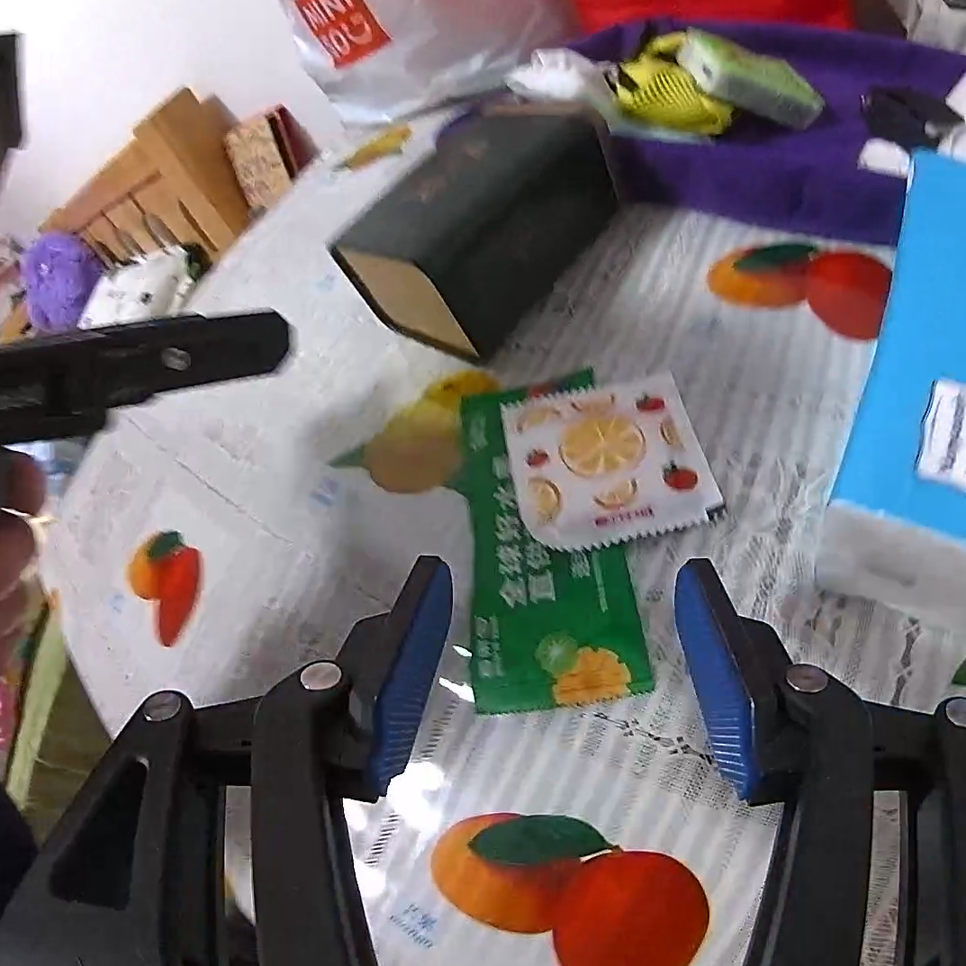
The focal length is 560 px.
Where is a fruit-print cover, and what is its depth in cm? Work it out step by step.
Position in the image: (609, 464)
Edge pixels: (515, 482), (700, 446)
Size in pixels = sqrt((700 - 515)^2 + (482 - 446)^2) = 188 px
Actual size ≈ 6.4 cm
Depth = focal length * actual size / size in pixels = 560 * 6.4 / 188 = 19.1 cm
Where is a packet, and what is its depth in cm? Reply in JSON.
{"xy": [554, 619], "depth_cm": 16.2}
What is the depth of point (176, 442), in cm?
28.7
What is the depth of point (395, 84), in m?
0.409
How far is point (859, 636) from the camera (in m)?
0.135
